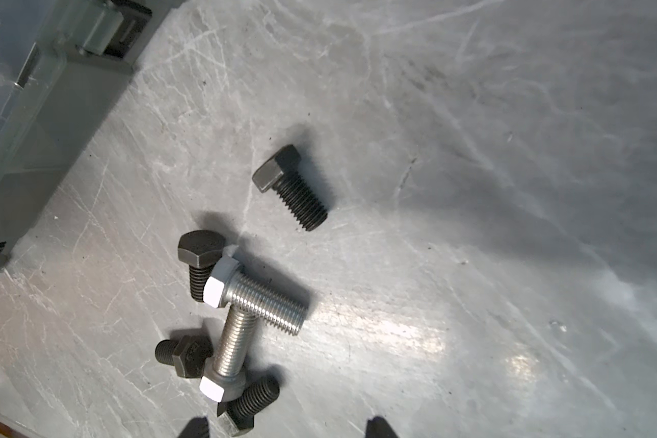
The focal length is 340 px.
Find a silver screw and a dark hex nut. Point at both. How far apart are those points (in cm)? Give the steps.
Silver screw: at (231, 285), depth ≈ 16.7 cm
Dark hex nut: at (282, 162), depth ≈ 14.0 cm
Offset across the image ≈ 5.6 cm
Depth offset = 16.7 − 14.0 = 2.7 cm
Distance = √(offset across the image² + depth offset²) = √(5.6² + 2.7²) = 6.2 cm
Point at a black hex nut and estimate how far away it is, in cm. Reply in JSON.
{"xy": [201, 245], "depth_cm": 17.1}
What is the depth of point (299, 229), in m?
0.17
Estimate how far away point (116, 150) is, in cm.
20.0
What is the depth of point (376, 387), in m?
0.17
